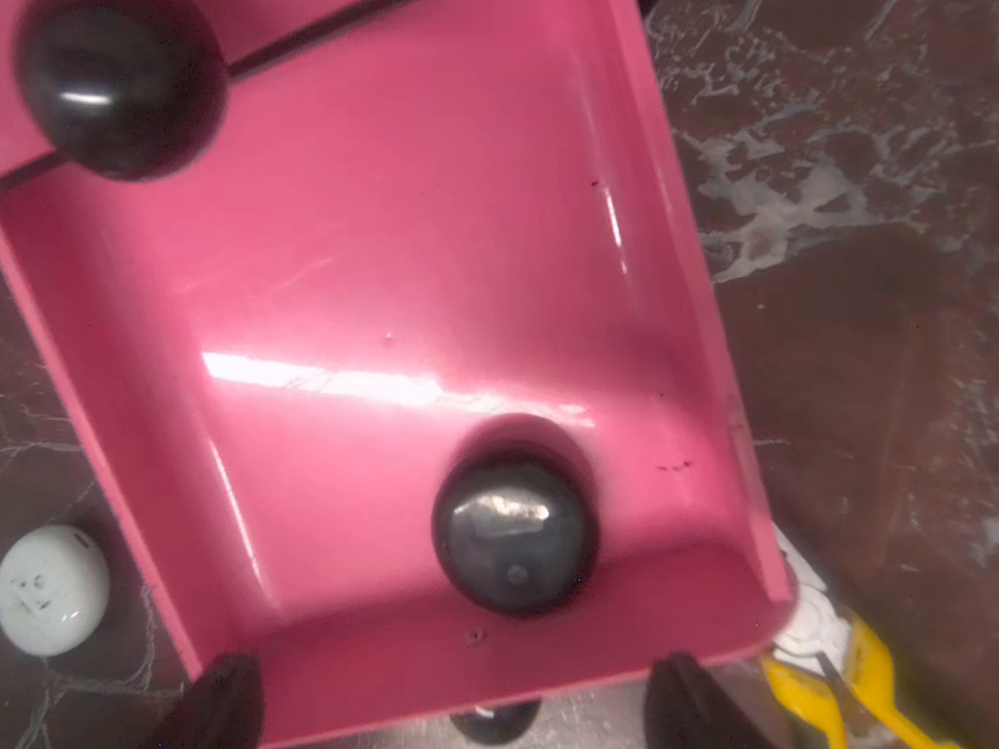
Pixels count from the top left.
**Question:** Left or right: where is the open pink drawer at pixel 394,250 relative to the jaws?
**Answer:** Left.

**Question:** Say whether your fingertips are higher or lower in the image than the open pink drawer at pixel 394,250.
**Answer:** Lower.

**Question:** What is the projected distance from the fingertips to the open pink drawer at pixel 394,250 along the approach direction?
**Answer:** 108 millimetres.

